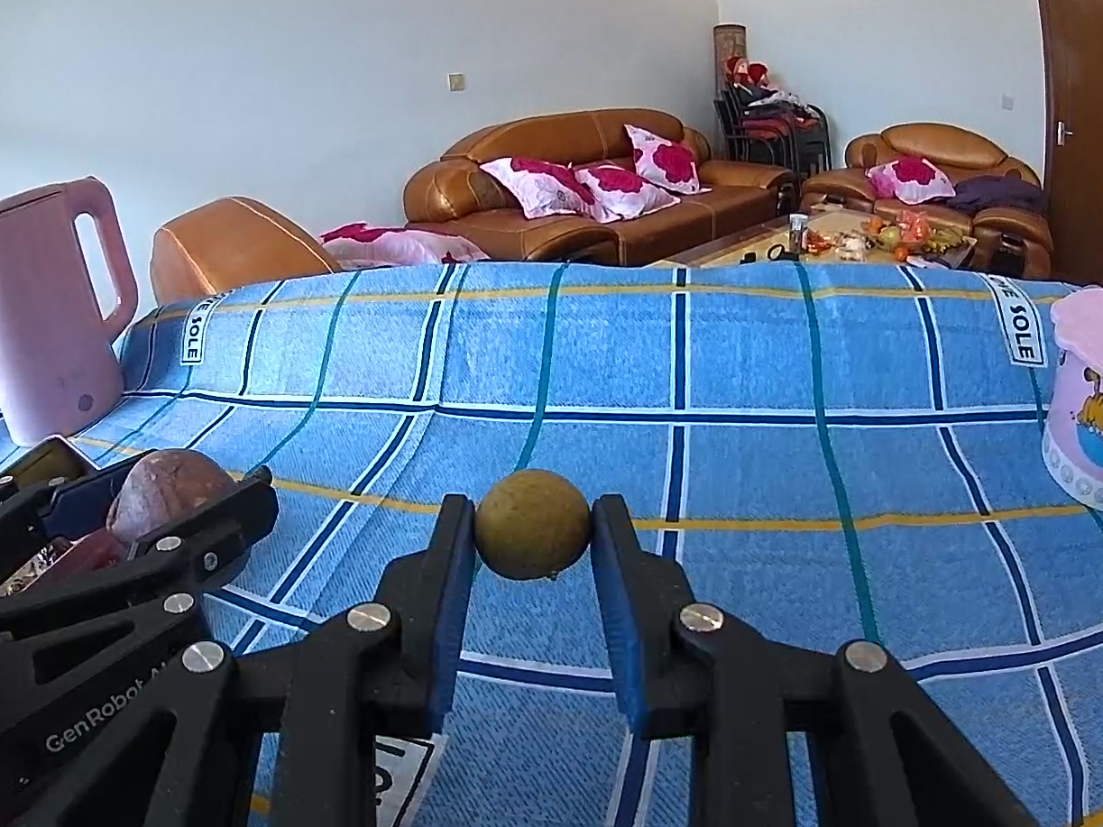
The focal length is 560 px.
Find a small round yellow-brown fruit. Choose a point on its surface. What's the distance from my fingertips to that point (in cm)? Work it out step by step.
Where the fingertips would meet: at (532, 520), depth ≈ 12.9 cm
Small round yellow-brown fruit: at (531, 525), depth ≈ 10.8 cm
Ahead = object depth − fingertip depth = 10.8 − 12.9 = -2.1 cm
Right of the fingertips ≈ 0.0 cm
Down from the fingertips ≈ -0.5 cm
Straight-line distance = √(ahead² + right² + down²) = √((-2.1)² + 0.0² + (-0.5)²) = 2.2 cm
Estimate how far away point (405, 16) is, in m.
2.215
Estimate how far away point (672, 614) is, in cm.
7.8
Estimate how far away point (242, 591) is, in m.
0.211
